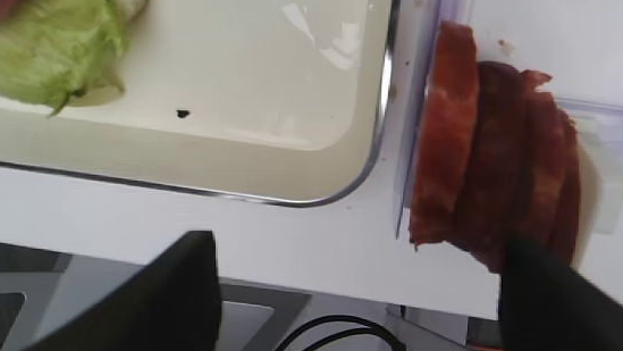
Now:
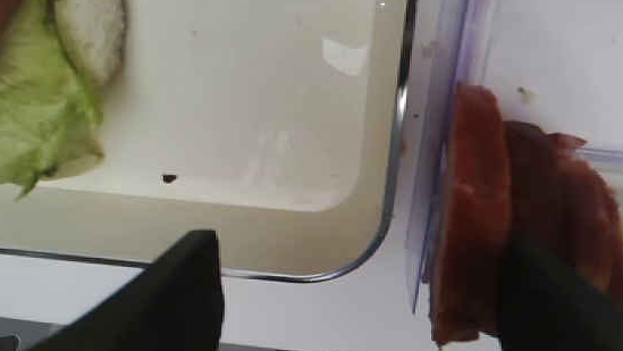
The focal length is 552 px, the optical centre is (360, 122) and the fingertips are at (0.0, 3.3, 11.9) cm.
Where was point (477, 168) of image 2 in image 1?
[451, 79]
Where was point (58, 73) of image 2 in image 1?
[92, 3]
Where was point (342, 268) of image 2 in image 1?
[334, 195]
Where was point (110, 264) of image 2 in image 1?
[124, 183]
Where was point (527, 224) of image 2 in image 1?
[492, 136]
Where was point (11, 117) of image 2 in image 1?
[49, 40]
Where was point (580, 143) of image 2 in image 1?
[546, 79]
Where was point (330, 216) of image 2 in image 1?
[326, 154]
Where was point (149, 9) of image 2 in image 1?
out of view
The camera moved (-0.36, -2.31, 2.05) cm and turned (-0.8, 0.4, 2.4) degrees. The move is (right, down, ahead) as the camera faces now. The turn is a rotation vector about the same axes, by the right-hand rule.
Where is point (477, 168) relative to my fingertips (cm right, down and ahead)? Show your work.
Match in image 1: (451, 79)
Lens distortion: small
Corrected for the turn = (451, 79) rotated by (0.8, -0.4, -2.4) degrees = (445, 68)
Shift in y = 68 − 168 = -100 px
Pixels from centre = 68 − 122 = -54 px
Depth = (focal length × move down − pixels from centre × move ahead) ÷ shift = (552 × (-2.31) − (-54) × 2.05) ÷ (-100) = (-1275.12 − (-110.7)) ÷ (-100) = -1164.42 ÷ (-100) = 11.6 cm
Right of the camera = (x − centre x) × depth ÷ focal length = (477 − 360) × 11.6 ÷ 552 = 2.5 cm
Down from the camera = (y − centre y) × depth ÷ focal length = (168 − 122) × 11.6 ÷ 552 = 1.0 cm
From the fingertips = (right, down, depth) − fingertips = (2.5, 1.0, 11.6) − (0.0, 3.3, 11.9) = (2.5, -2.3, -0.3) cm
Between the fingers? no
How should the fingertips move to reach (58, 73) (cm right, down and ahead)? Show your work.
Match in image 1: (92, 3)
Lens distortion: small
Corrected for the turn = (92, 3) rotated by (0.8, -0.4, -2.4) degrees = (81, 6)
Shift in y = 6 − 73 = -67 px
Pixels from centre = 6 − 122 = -116 px
Depth = (focal length × move down − pixels from centre × move ahead) ÷ shift = (552 × (-2.31) − (-116) × 2.05) ÷ (-67) = (-1275.12 − (-237.8)) ÷ (-67) = -1037.32 ÷ (-67) = 15.5 cm
Right of the camera = (x − centre x) × depth ÷ focal length = (58 − 360) × 15.5 ÷ 552 = -8.5 cm
Down from the camera = (y − centre y) × depth ÷ focal length = (73 − 122) × 15.5 ÷ 552 = -1.4 cm
From the fingertips = (right, down, depth) − fingertips = (-8.5, -1.4, 15.5) − (0.0, 3.3, 11.9) = (-8.5, -4.7, 3.6) cm
Between the fingers? no
